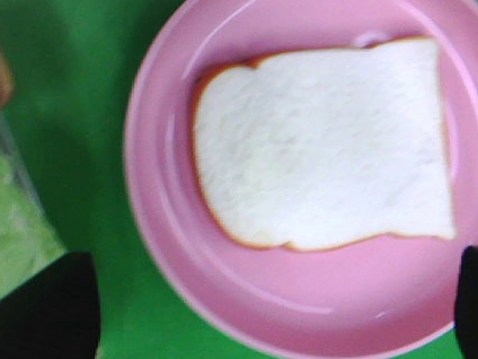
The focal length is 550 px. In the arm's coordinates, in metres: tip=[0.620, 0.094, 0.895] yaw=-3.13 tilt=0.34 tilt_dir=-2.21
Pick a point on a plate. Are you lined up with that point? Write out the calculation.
Plate: pixel (366, 301)
Where the gripper would land: (207, 181)
Gap right in the image ≈ 0.086 m
Gap up in the image ≈ -0.068 m
Image right, in the arm's axes = (cos(yaw), sin(yaw)) = (cos(-3.13), sin(-3.13)) = (-1.000, -0.012)
Image up, in the arm's axes = (-sin(yaw), cos(yaw)) = (0.012, -1.000)
Move = gap right × image right + gap up × image up = 0.086 × (-1.000, -0.012) + (-0.068) × (0.012, -1.000) = (-0.087, 0.067) m
Goal = tip + move = (0.620, 0.094) + (-0.087, 0.067) = (0.533, 0.161) m
Distance to move = √((-0.087)² + 0.067²) = 0.110 m
Lined up (within 0.02 m)? 0.110 ≥ 0.02, so no
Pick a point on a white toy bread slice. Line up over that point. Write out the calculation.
White toy bread slice: pixel (319, 147)
Where the gripper would land: (207, 181)
Gap right in the image ≈ 0.053 m
Gap up in the image ≈ 0.015 m
Image right, in the arm's axes = (cos(yaw), sin(yaw)) = (cos(-3.13), sin(-3.13)) = (-1.000, -0.012)
Image up, in the arm's axes = (-sin(yaw), cos(yaw)) = (0.012, -1.000)
Move = gap right × image right + gap up × image up = 0.053 × (-1.000, -0.012) + 0.015 × (0.012, -1.000) = (-0.053, -0.016) m
Goal = tip + move = (0.620, 0.094) + (-0.053, -0.016) = (0.567, 0.078) m
Distance to move = √((-0.053)² + (-0.016)²) = 0.055 m
Lined up before the move (within 0.02 m)? 0.055 ≥ 0.02, so no
